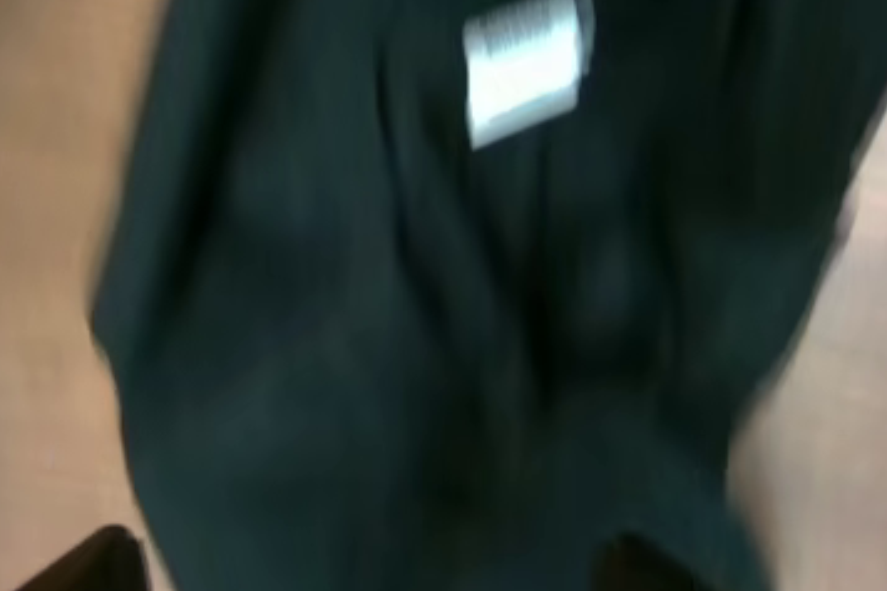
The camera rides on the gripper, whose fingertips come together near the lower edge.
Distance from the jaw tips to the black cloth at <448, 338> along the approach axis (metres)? Still 0.148 metres.
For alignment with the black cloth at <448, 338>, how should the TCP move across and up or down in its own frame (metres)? The gripper should go 0.025 metres right and 0.050 metres down.
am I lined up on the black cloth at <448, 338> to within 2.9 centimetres No
